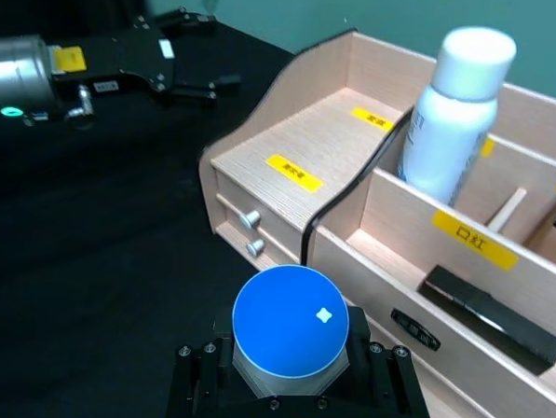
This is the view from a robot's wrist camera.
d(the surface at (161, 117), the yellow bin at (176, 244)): no yellow bin visible
